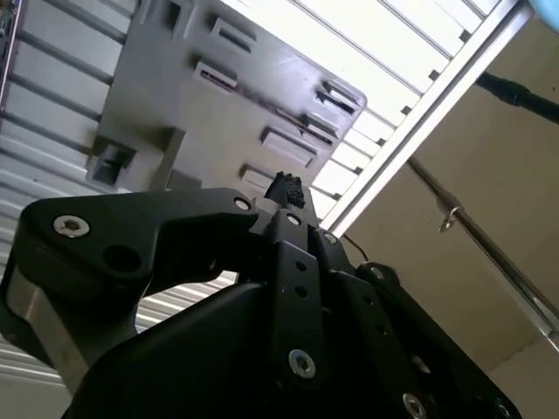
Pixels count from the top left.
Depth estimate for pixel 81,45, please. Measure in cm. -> 29.2 cm.
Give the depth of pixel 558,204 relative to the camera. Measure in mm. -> 1529 mm.
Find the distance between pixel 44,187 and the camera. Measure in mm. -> 363 mm.
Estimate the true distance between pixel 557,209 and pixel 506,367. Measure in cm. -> 132.1 cm.
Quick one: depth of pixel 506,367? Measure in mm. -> 2285 mm.
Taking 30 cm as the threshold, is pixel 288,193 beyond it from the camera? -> No.
